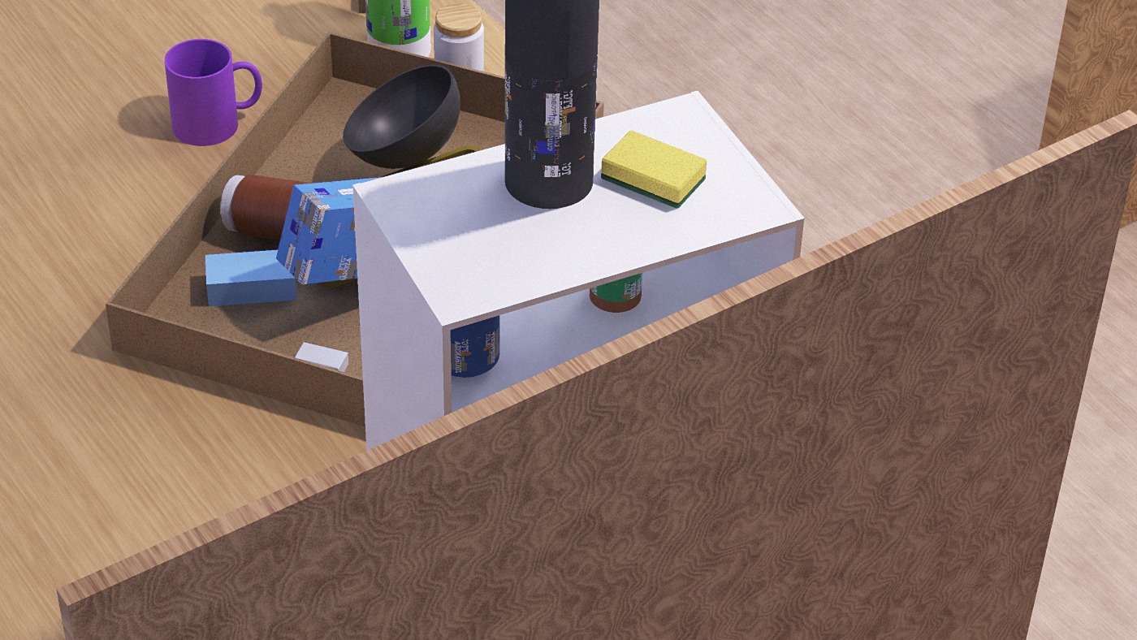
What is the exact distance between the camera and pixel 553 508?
2.151m

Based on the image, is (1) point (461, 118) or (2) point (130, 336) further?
(1) point (461, 118)

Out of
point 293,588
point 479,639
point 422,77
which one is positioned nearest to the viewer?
point 293,588

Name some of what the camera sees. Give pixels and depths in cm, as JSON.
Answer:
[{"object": "mug", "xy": [205, 91], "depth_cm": 312.9}, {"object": "block", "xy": [248, 278], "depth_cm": 293.4}]

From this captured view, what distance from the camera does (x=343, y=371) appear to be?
2866 millimetres

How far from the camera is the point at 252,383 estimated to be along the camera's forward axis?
9.292 ft

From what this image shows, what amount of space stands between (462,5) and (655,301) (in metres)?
0.865

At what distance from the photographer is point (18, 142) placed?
3.186 meters

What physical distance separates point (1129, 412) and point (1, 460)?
192.2 centimetres

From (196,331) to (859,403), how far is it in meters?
0.860

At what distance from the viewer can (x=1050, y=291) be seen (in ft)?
7.961

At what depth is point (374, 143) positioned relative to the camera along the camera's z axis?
10.208 feet

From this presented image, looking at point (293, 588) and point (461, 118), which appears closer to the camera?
point (293, 588)

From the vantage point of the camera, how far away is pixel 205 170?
10.333 feet

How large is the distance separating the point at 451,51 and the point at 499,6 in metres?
1.508

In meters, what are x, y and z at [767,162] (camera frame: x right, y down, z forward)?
(0.360, -0.284, 4.343)

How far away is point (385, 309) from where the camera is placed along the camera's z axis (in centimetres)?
239.1

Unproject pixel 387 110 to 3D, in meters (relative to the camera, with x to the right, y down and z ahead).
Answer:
(-0.235, -0.273, 3.132)
